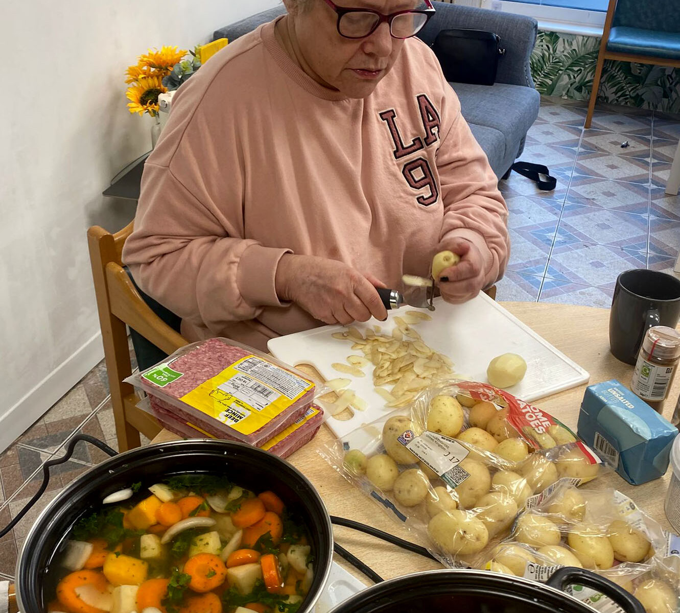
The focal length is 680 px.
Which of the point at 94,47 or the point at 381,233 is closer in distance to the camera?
the point at 381,233

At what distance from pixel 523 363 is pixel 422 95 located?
0.60m

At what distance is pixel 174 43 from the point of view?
2615 millimetres

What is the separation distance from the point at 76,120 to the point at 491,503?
1.88m

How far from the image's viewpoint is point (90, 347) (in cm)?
239

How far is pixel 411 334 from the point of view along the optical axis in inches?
45.1

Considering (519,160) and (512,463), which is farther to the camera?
(519,160)

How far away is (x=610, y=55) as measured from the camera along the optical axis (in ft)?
15.0

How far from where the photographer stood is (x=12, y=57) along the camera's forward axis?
5.94 feet

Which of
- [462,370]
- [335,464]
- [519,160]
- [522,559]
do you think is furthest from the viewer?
[519,160]

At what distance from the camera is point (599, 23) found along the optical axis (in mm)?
5273

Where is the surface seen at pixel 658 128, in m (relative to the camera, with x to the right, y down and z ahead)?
(2.25, -1.25, 4.81)

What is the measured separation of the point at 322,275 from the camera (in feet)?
3.67

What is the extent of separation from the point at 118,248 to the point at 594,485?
34.7 inches

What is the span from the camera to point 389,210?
1.29 metres

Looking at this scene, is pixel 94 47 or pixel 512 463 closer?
pixel 512 463

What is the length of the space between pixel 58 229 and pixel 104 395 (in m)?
0.57

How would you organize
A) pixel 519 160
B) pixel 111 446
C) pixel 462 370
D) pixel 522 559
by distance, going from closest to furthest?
1. pixel 522 559
2. pixel 462 370
3. pixel 111 446
4. pixel 519 160

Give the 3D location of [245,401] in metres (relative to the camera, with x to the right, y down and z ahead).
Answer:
(-0.12, 0.12, 0.85)

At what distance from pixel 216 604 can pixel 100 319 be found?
2.68 feet

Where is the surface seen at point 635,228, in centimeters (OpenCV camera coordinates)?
(152, -40, 351)

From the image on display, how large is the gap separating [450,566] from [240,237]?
0.71 m

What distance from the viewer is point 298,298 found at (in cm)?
114
